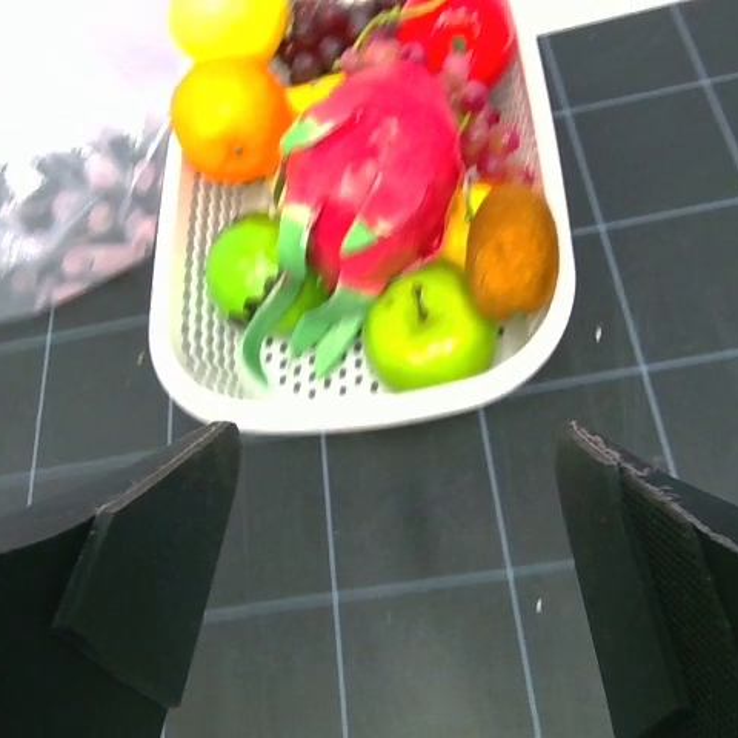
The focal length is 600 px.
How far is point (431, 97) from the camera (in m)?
0.299
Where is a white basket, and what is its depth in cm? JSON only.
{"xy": [192, 342], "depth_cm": 36.1}
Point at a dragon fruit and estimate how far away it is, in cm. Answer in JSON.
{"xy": [374, 154], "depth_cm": 28.5}
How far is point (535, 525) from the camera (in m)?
0.352
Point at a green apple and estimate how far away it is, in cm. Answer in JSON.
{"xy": [428, 337], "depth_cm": 32.7}
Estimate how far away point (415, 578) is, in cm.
35.3
